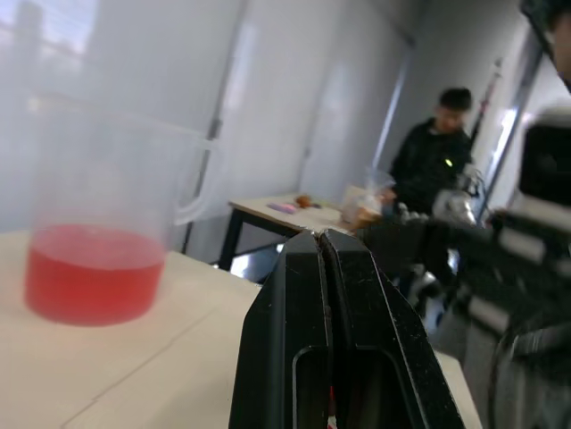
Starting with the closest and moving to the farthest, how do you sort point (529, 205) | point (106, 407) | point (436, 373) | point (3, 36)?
point (436, 373), point (529, 205), point (106, 407), point (3, 36)

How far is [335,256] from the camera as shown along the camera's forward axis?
0.07 meters

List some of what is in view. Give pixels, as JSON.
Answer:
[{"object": "person", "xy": [437, 147]}]

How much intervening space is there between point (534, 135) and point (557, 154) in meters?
0.01

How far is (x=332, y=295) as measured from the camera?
6.8 centimetres

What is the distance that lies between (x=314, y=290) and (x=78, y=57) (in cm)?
95.0

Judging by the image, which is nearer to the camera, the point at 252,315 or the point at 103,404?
the point at 252,315

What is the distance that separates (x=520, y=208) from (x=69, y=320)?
479 mm

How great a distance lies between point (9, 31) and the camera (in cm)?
66.2

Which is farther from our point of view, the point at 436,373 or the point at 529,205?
the point at 529,205

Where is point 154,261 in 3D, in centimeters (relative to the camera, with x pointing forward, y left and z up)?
(49.1, 18.6, -6.4)

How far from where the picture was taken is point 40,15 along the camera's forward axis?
2.316 ft

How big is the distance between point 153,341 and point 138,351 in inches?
1.09

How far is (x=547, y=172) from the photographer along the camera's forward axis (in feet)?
0.53

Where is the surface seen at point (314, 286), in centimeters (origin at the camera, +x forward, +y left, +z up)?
(6.7, -0.5, -1.4)

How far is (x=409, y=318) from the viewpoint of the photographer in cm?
6.3

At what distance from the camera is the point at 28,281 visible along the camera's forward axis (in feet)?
1.43

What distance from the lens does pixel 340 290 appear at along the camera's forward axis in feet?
0.22
